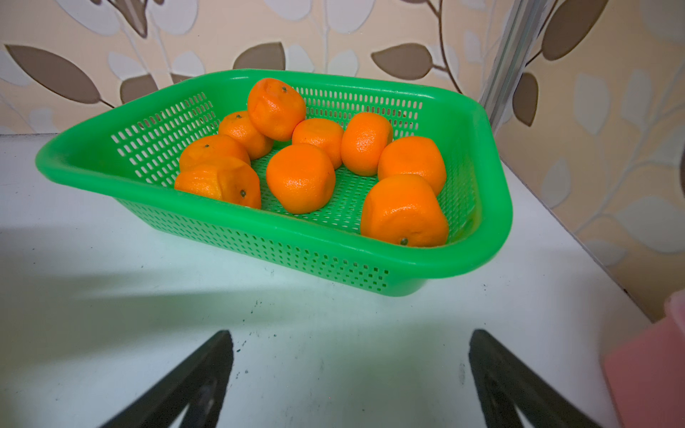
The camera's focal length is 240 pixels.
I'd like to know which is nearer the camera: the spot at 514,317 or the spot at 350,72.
The spot at 514,317 is nearer.
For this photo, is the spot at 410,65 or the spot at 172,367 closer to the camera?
The spot at 172,367 is closest.
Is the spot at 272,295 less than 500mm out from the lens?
Yes
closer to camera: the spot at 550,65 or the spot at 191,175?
the spot at 191,175
